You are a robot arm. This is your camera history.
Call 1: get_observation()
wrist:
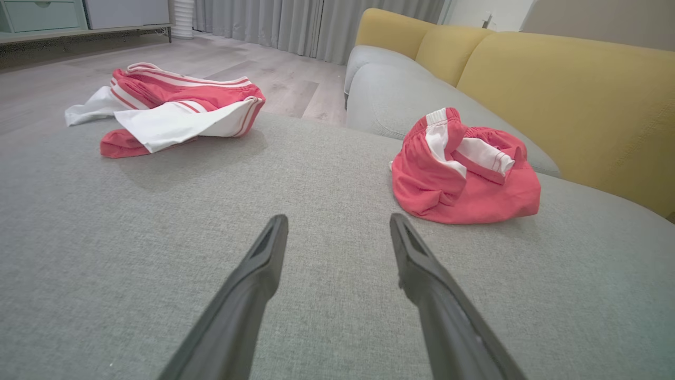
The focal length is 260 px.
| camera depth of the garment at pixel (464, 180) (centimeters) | 25.1 |
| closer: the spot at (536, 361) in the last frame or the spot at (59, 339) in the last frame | spot at (59, 339) in the last frame |
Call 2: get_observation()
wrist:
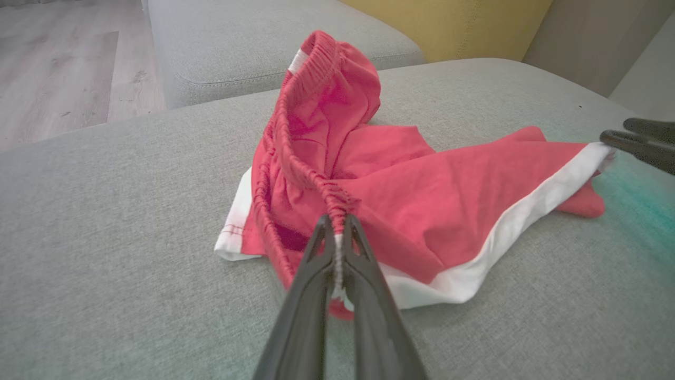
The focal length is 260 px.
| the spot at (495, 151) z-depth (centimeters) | 16.3 |
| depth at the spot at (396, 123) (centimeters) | 25.3 |
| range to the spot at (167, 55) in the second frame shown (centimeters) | 49.0 |
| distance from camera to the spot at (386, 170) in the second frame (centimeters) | 14.5 |
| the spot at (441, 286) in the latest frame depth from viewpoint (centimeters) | 13.3 |
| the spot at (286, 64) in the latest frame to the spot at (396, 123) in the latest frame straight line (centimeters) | 30.9 |
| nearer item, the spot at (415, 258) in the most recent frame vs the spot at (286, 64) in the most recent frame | spot at (415, 258) in the most recent frame |
